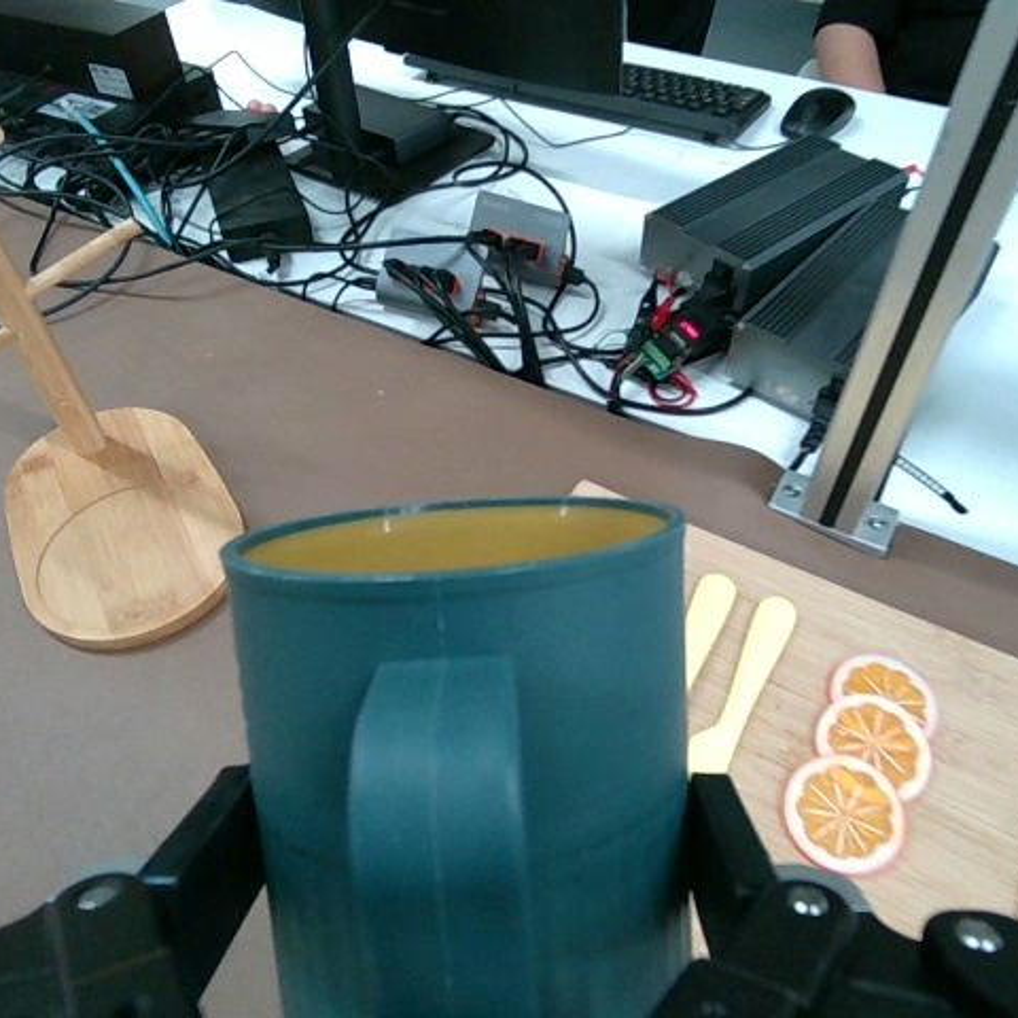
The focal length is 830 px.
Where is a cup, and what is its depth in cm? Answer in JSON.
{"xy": [463, 679], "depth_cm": 10.4}
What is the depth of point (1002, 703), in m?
0.447
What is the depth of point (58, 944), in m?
0.102
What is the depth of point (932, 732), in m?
0.432
